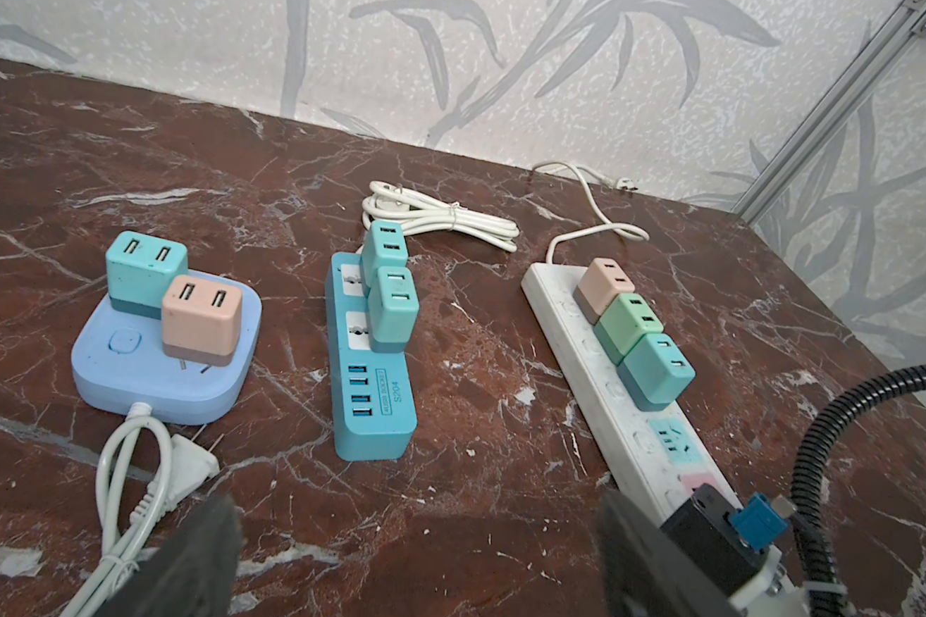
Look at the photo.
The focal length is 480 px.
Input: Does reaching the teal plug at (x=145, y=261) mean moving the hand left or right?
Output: left
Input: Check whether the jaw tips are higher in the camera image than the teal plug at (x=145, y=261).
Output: No.
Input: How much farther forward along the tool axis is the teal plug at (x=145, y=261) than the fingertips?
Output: 194 mm.
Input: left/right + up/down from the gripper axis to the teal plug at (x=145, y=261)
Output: 161 mm left, 45 mm down.
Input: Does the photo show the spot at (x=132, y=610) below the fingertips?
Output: Yes.
